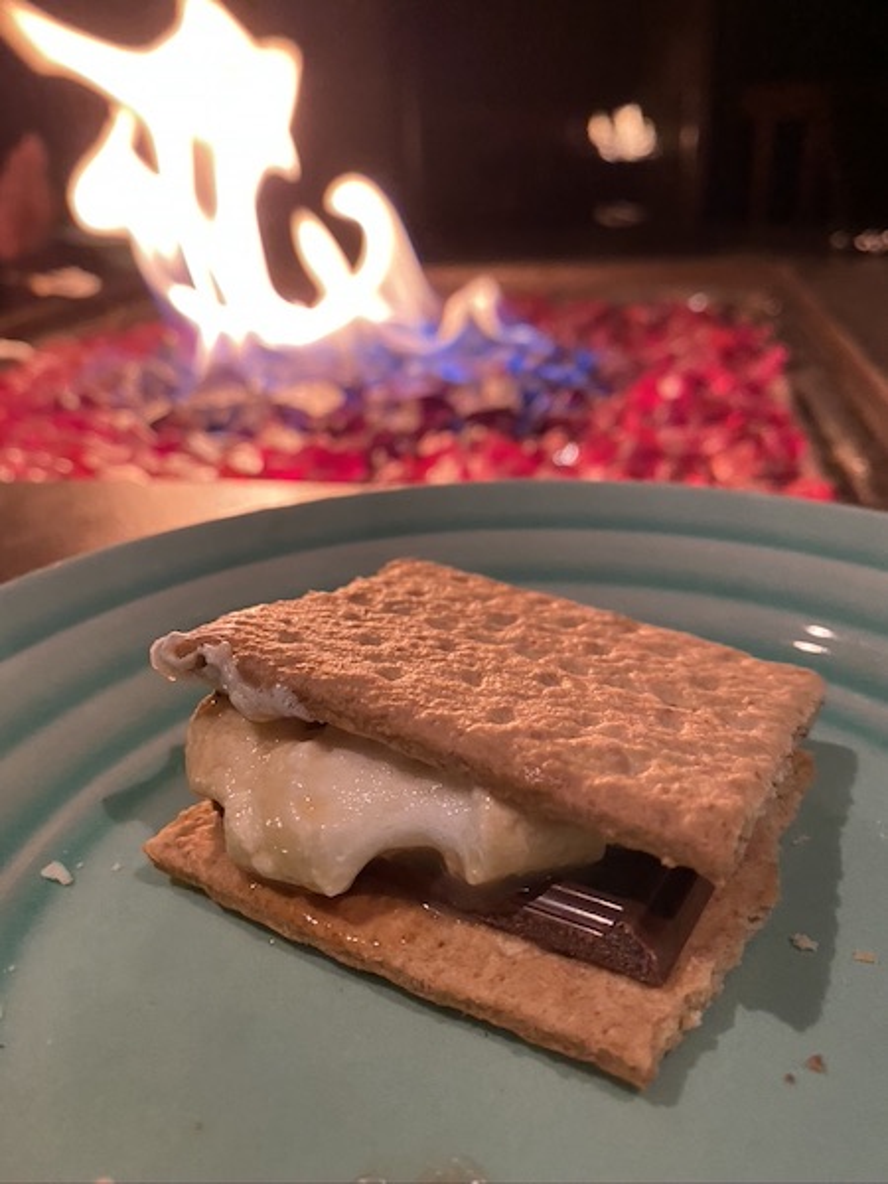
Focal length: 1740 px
Question: Does the chocolate bar at <587, 910> sit beyond the 40 centimetres mark from the camera?
[a] No
[b] Yes
Answer: a

Question: Camera-to-top graham cracker at <525, 701> range?
[a] 17.7 centimetres
[b] 11.0 centimetres
[c] 28.4 centimetres
Answer: a

Question: does the s'more at <496, 802> sit further than 10 centimetres away from the lens
[a] No
[b] Yes
Answer: b

